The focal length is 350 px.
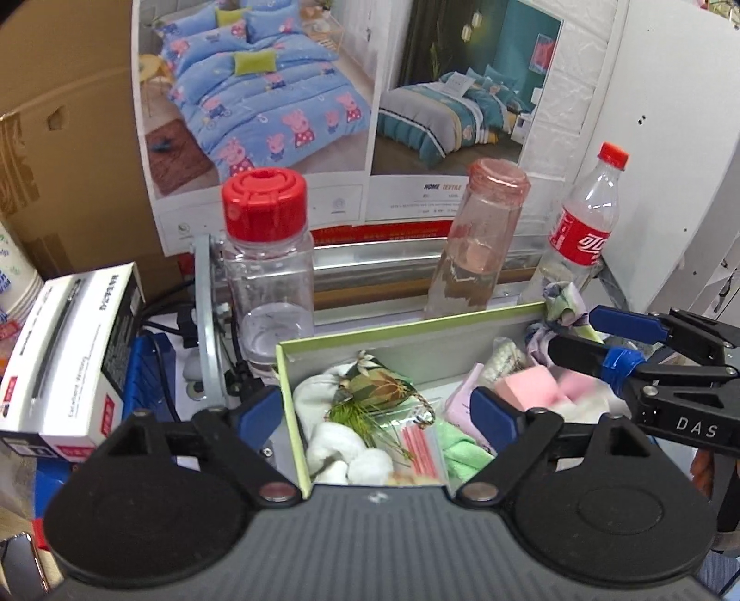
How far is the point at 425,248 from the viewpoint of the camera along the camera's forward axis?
32.9 centimetres

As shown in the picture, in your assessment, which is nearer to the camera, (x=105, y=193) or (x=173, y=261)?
(x=105, y=193)

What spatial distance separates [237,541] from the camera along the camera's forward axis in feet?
0.142

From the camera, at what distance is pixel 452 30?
0.236 meters

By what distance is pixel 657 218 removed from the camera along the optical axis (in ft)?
1.025

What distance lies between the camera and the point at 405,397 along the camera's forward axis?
0.783ft

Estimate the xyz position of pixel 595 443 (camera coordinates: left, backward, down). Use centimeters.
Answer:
(-5.6, -7.3, 3.6)

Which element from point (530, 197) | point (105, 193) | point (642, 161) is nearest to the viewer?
point (105, 193)

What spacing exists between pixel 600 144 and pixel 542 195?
12.3cm

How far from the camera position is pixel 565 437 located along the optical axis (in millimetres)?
82

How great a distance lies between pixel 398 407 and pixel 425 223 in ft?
0.785

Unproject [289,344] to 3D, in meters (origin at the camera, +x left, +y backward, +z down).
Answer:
(0.064, -0.236, 0.026)

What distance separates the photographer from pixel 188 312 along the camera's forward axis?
312mm

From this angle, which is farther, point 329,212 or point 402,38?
point 329,212

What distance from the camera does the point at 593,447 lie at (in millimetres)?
72

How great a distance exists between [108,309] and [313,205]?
0.691 ft

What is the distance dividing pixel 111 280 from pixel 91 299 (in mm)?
24

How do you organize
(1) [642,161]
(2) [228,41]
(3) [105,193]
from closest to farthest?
(2) [228,41] < (3) [105,193] < (1) [642,161]

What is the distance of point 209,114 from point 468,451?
1.077ft

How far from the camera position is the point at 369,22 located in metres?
0.212

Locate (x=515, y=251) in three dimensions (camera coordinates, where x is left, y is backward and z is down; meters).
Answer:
(-0.155, -0.374, -0.065)

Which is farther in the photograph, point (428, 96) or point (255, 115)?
point (428, 96)

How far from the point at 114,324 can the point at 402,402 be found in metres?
0.215
